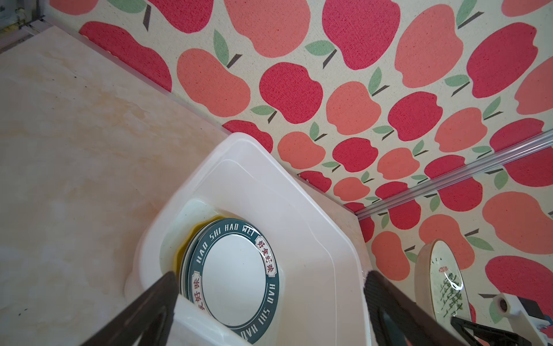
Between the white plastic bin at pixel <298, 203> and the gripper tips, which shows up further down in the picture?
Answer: The gripper tips
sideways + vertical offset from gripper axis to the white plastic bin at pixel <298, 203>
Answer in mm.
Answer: Right: 47 millimetres, down: 121 millimetres
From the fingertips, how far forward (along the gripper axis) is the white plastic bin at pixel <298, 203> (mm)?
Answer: 223 millimetres
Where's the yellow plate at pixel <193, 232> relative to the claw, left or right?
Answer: Left
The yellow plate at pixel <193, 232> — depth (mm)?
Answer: 323 millimetres
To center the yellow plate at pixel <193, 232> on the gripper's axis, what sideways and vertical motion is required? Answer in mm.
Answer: Left: 133 millimetres, down: 145 millimetres
